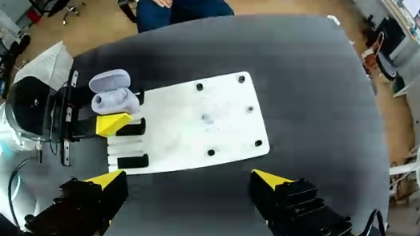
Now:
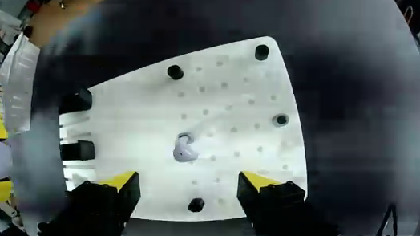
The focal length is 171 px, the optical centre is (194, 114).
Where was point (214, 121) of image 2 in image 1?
[219, 111]
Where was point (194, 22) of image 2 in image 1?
[207, 62]
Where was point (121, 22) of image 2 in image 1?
[160, 55]
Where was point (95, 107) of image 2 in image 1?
[145, 104]
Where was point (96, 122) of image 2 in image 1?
[146, 113]
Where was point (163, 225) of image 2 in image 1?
[188, 174]
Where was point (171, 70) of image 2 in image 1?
[198, 86]
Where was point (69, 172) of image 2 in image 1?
[114, 148]
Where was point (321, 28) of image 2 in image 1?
[276, 66]
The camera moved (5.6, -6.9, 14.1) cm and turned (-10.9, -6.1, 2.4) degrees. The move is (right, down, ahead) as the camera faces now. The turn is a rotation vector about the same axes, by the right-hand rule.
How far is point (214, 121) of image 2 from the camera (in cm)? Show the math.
Same point in image 1: (219, 111)
Lens distortion: small
Without the rotation = (219, 111) rotated by (10.9, 6.1, -2.4) degrees = (238, 76)
Parallax in y = 76 - 121 = -45 px
Pixels from centre = 76 - 114 = -38 px
Depth = (focal length × move down - pixels from centre × move ahead) / parallax = (171 × (-6.9) - (-38) × 14.1) / (-45) = (-1179.9 - (-535.8)) / (-45) = -644.1 / (-45) = 14.3 cm
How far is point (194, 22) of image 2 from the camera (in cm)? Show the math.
Same point in image 1: (207, 62)
Lens distortion: too large to triangulate
Estimated depth ≈ 16.9 cm
